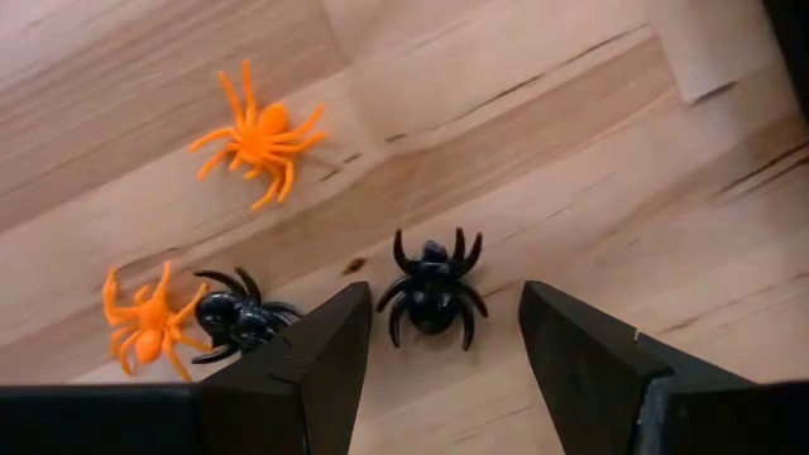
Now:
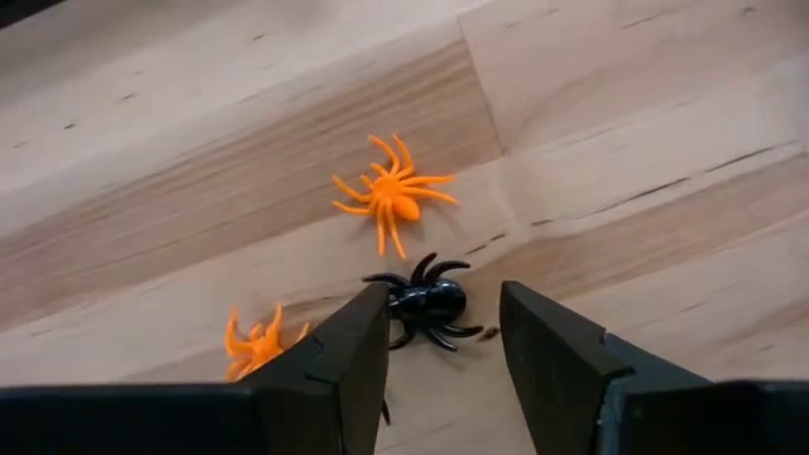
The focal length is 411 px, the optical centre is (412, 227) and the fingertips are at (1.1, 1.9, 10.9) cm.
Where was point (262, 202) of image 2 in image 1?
[77, 149]
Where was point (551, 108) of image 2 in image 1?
[393, 8]
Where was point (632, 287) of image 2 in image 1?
[497, 197]
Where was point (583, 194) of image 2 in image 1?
[436, 102]
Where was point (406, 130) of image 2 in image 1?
[235, 47]
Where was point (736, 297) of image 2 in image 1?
[601, 195]
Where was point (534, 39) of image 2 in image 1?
out of view
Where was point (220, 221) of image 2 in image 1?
[33, 175]
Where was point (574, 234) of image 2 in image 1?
[432, 147]
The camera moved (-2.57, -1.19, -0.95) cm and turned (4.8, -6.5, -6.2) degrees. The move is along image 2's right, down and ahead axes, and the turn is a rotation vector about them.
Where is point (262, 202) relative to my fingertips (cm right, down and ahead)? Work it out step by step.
Same point in image 1: (77, 149)
Lens distortion: small
With the camera's turn undone = (77, 149) rotated by (-4.8, 6.5, 6.2) degrees = (160, 159)
Parallax in x = 160 − 262 = -102 px
Pixels from centre = 160 − 412 = -252 px
Depth = (focal length × move right − pixels from centre × move ahead) / parallax = (411 × (-2.57) − (-252) × (-0.95)) / (-102) = (-1056.27 − 239.4) / (-102) = -1295.67 / (-102) = 12.7 cm
Right of the camera = (x − centre x) × depth / focal length = (262 − 412) × 12.7 / 411 = -4.6 cm
Down from the camera = (y − centre y) × depth / focal length = (202 − 227) × 12.7 / 411 = -0.8 cm
From the fingertips = (right, down, depth) − fingertips = (-4.6, -0.8, 12.7) − (1.1, 1.9, 10.9) = (-5.7, -2.7, 1.8) cm
If I closed now, would that point be between the fingertips? no
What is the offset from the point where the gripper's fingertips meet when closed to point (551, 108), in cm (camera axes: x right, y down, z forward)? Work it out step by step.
Same point in image 1: (393, 8)
Lens distortion: small
With the camera's turn undone = (393, 8) rotated by (-4.8, 6.5, 6.2) degrees = (461, 51)
Parallax in x = 461 − 551 = -90 px
Pixels from centre = 461 − 412 = 49 px
Depth = (focal length × move right − pixels from centre × move ahead) / parallax = (411 × (-2.57) − 49 × (-0.95)) / (-90) = (-1056.27 − (-46.55)) / (-90) = -1009.72 / (-90) = 11.2 cm
Right of the camera = (x − centre x) × depth / focal length = (551 − 412) × 11.2 / 411 = 3.8 cm
Down from the camera = (y − centre y) × depth / focal length = (108 − 227) × 11.2 / 411 = -3.2 cm
From the fingertips = (right, down, depth) − fingertips = (3.8, -3.2, 11.2) − (1.1, 1.9, 10.9) = (2.7, -5.1, 0.3) cm
If I closed now, would that point be between the fingertips? no
